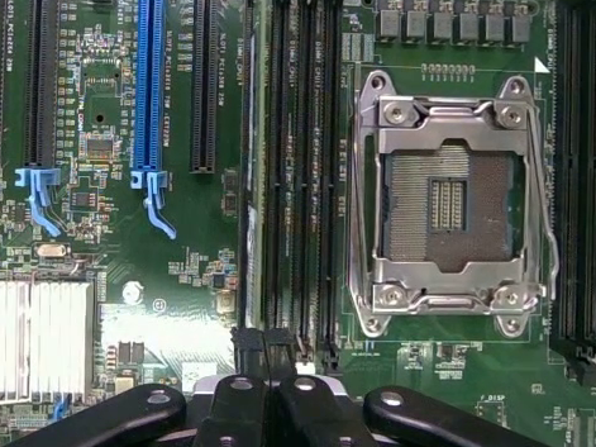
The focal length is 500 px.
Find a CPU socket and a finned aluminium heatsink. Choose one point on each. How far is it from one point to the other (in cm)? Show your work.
CPU socket: at (451, 228), depth ~ 19.6 cm
Finned aluminium heatsink: at (27, 331), depth ~ 18.2 cm
Offset in the image plane ~ 16.6 cm
Depth offset = 19.6 - 18.2 = 1.4 cm
Straight-line distance = sqrt(offset in the image plane**2 + depth offset**2) = sqrt(16.6**2 + 1.4**2) = 16.7 cm
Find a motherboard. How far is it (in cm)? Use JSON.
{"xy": [170, 101], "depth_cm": 19.5}
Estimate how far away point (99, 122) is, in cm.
19.4
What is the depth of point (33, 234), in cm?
19.2
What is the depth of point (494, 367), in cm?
19.9
